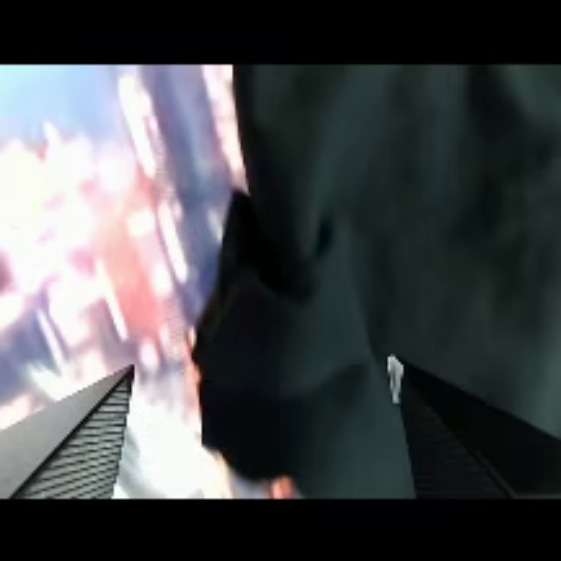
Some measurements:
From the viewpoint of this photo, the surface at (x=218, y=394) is 23.3 centimetres away.
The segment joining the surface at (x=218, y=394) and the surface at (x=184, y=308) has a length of 3.8 centimetres.
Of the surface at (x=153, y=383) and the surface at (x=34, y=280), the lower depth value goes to the surface at (x=34, y=280).
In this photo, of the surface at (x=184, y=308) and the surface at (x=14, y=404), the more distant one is the surface at (x=184, y=308).
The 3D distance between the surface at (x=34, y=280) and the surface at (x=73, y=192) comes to 2.8 centimetres.
